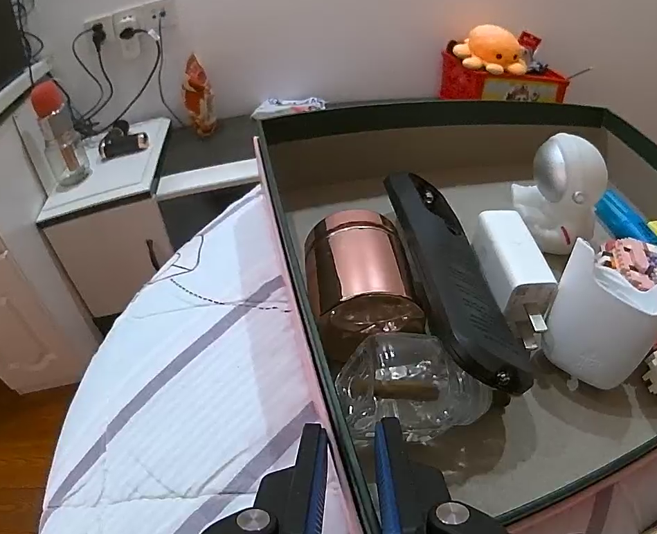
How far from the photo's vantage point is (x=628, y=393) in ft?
0.527

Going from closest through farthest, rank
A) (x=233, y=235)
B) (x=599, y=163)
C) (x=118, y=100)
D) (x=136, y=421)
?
(x=136, y=421) < (x=599, y=163) < (x=233, y=235) < (x=118, y=100)

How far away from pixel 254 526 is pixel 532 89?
125.0cm

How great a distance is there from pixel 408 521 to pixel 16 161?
102.4 centimetres

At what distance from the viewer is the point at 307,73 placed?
1126 millimetres

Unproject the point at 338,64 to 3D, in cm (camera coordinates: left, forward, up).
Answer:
(-2.2, 112.4, 58.2)

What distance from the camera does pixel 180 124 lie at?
1135 mm

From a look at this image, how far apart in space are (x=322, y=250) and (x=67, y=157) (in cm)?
94.2

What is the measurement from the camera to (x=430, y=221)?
0.191m

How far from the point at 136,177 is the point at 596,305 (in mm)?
930

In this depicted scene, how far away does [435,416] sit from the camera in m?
0.137

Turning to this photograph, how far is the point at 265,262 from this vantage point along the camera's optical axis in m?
0.234

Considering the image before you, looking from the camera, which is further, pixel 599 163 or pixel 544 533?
pixel 599 163

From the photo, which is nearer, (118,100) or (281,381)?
(281,381)

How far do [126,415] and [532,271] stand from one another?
7.35 inches

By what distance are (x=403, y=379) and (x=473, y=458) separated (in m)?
0.053

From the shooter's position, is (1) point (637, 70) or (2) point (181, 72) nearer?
(2) point (181, 72)

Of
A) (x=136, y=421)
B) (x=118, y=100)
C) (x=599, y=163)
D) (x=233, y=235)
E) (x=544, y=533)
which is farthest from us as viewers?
(x=118, y=100)

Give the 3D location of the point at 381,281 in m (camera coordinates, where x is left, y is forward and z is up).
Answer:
(-0.019, 0.156, -0.005)

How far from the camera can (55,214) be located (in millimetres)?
821

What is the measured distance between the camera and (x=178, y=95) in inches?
42.68

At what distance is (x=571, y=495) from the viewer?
0.091 meters

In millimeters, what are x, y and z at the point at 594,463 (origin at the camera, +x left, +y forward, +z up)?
(-112, 139, -79)
